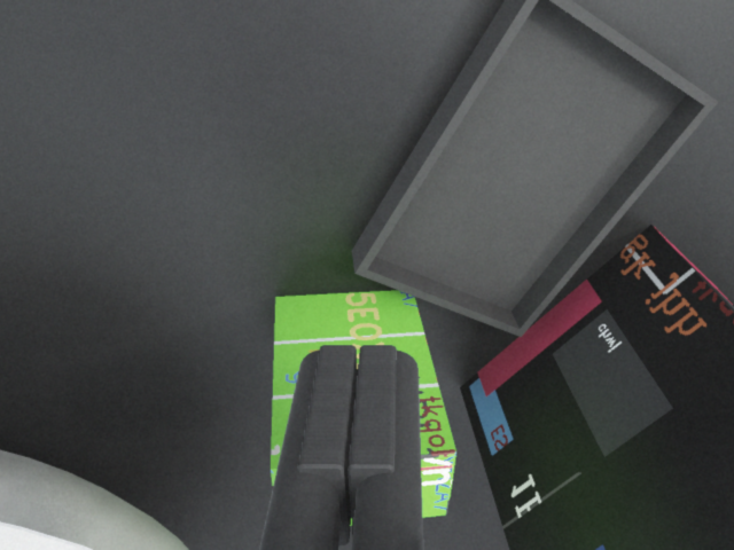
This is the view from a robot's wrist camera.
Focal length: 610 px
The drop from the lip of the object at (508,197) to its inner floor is 0.011 meters.
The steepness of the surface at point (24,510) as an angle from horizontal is 81°.
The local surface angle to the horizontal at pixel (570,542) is 90°.
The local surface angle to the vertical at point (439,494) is 90°.
